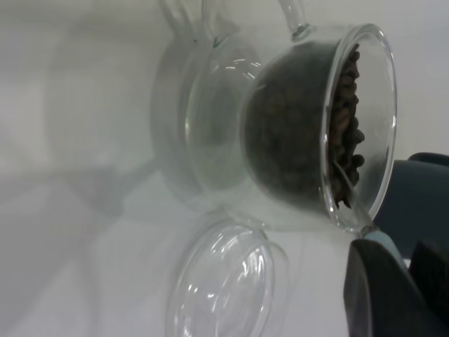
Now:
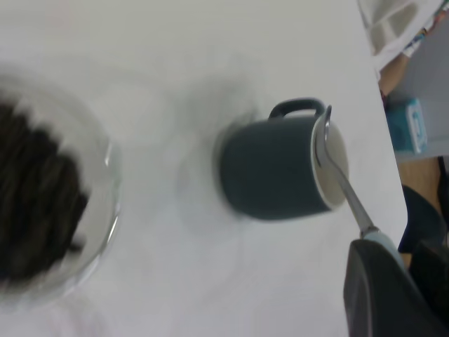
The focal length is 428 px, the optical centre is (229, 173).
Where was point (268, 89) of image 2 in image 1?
[401, 138]
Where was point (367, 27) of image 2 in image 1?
out of view
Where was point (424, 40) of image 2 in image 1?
out of view
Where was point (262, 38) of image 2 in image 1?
[408, 93]
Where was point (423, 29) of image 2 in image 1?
out of view
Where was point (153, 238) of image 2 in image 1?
[308, 225]
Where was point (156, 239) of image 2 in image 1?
[309, 227]
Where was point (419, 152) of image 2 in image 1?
out of view
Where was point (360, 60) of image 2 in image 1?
out of view
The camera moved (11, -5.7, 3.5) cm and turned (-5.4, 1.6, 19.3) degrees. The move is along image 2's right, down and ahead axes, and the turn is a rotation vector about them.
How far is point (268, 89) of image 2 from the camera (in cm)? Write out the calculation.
In image 1: (401, 138)
Lens distortion: small
With the camera's turn undone = (401, 138) rotated by (5.4, -1.6, -19.3) degrees = (362, 45)
Shift in x = 362 - 268 = 94 px
Pixels from centre = 362 - 229 = 133 px
Depth = (focal length × move right - pixels from centre × move ahead) / shift = (428 × 11 - 133 × 3.5) / 94 = (4708 - 465.5) / 94 = 4242.5 / 94 = 45.1 cm
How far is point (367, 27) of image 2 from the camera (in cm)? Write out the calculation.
In image 1: out of view, so can't triangulate
Estimated depth ≈ 96.1 cm
